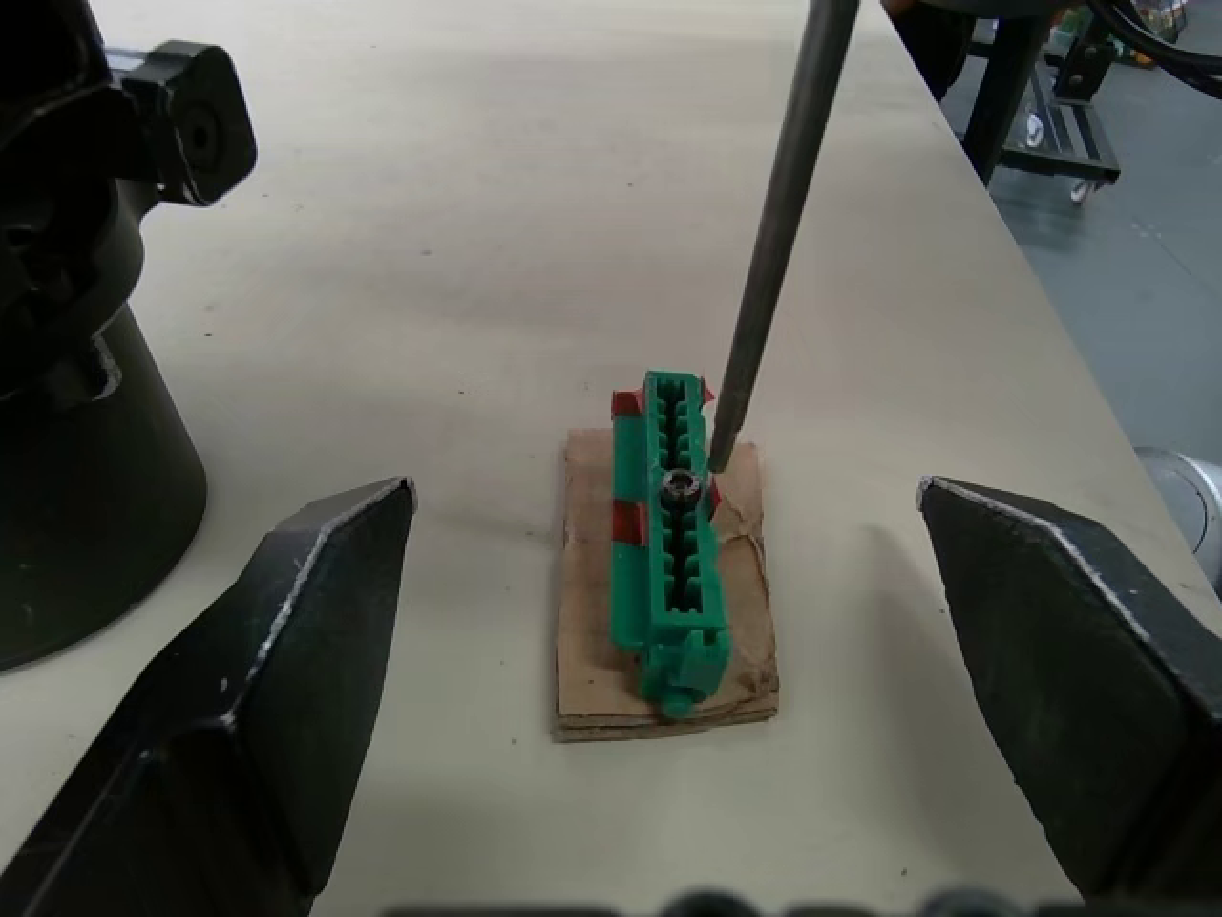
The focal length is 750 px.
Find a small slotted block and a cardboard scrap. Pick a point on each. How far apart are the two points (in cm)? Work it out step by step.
Small slotted block: pixel (669, 606), depth ≈ 8.6 cm
Cardboard scrap: pixel (600, 705), depth ≈ 8.7 cm
Offset across the image ≈ 1.4 cm
Depth offset = 8.7 − 8.6 = 0.1 cm
Total distance = √(offset across the image² + depth offset²) = √(1.4² + 0.1²) = 1.4 cm
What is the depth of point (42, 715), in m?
0.09
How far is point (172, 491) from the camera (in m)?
0.10
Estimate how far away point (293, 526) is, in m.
0.07
